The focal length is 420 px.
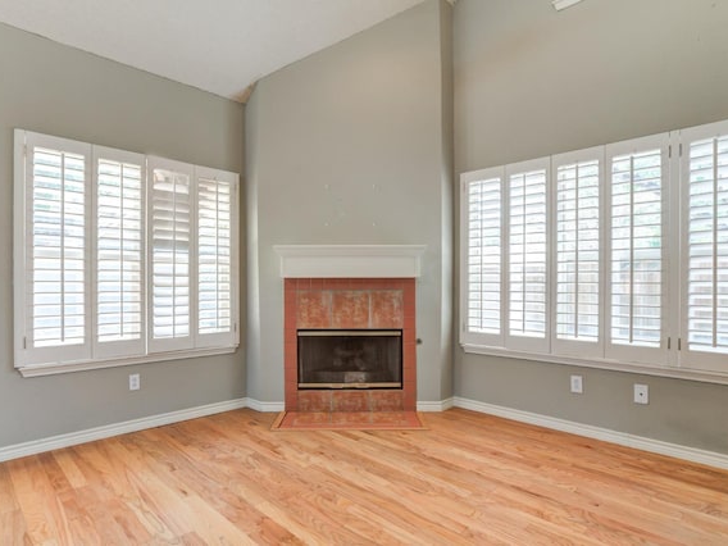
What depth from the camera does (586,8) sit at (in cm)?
311

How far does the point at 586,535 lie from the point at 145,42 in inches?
156

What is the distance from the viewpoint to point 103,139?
3.02 meters

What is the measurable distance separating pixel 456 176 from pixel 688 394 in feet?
7.52

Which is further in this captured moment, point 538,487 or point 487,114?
point 487,114

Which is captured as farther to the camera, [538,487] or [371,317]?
[371,317]

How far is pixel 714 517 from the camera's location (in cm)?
209

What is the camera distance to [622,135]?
294 centimetres

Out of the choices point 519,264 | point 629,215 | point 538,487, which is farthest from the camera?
point 519,264

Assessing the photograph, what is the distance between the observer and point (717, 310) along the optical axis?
101 inches

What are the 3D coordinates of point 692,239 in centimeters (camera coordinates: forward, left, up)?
(263, -200, 21)

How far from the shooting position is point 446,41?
3737mm

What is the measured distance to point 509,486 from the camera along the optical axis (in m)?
2.36

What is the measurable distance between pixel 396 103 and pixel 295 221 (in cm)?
135

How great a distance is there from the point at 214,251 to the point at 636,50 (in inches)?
136

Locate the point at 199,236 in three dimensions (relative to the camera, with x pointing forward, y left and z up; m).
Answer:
(3.49, 1.38, 0.30)

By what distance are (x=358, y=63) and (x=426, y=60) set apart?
59 cm

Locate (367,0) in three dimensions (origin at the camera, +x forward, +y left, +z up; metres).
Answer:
(3.36, -0.02, 2.16)

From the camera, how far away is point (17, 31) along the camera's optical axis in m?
2.66

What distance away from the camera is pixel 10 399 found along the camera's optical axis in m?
2.63

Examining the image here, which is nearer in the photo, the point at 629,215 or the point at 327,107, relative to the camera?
the point at 629,215

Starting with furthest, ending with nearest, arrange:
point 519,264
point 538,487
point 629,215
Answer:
point 519,264 → point 629,215 → point 538,487

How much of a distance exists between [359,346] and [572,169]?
86.0 inches
